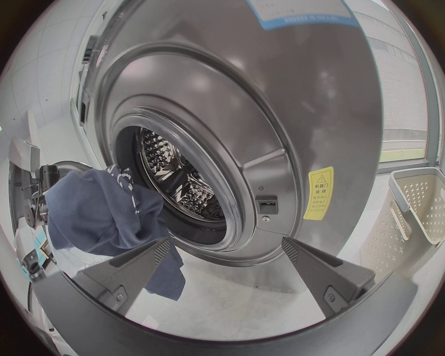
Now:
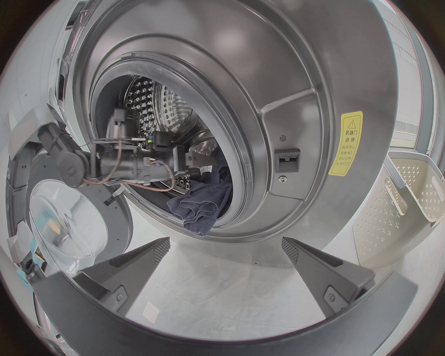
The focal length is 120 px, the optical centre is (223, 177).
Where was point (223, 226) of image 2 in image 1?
[222, 250]
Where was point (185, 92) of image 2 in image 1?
[183, 149]
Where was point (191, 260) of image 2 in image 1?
[194, 278]
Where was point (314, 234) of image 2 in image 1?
hidden
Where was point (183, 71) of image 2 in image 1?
[180, 131]
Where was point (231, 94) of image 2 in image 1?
[217, 153]
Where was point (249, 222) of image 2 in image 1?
[244, 249]
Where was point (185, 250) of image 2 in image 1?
[190, 268]
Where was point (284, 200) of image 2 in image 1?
[271, 235]
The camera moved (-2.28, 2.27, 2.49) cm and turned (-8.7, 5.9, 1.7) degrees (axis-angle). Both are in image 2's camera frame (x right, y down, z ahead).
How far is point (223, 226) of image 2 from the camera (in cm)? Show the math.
Match in image 1: (222, 250)
Lens distortion: too large to triangulate
Estimated depth ~ 21.7 cm
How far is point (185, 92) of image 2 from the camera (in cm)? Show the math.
Match in image 1: (183, 149)
Lens distortion: too large to triangulate
Estimated depth ~ 8.0 cm
